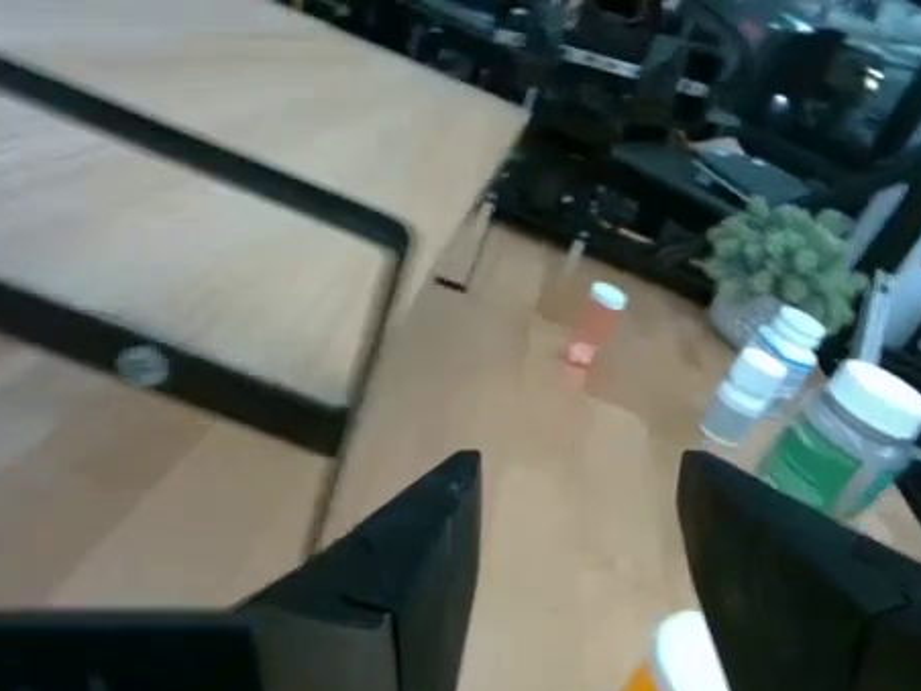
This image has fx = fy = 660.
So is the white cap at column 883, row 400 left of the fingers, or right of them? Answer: It's right for the white cap at column 883, row 400.
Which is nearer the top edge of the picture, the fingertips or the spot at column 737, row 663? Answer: The fingertips are nearer the top of the picture than the spot at column 737, row 663.
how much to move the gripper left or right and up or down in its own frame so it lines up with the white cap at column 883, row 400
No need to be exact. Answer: You'd move 19 cm right and 8 cm down.
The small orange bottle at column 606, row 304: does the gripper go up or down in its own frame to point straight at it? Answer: Shift down.
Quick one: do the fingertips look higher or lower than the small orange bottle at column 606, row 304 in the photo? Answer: In the photo, the fingertips appear lower than the small orange bottle at column 606, row 304.
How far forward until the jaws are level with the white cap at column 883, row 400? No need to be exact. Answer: Around 23 cm forward.
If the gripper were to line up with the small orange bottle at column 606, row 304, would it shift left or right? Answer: From what I can see, right.
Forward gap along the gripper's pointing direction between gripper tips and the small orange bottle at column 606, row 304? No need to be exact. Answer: 37 cm or so.
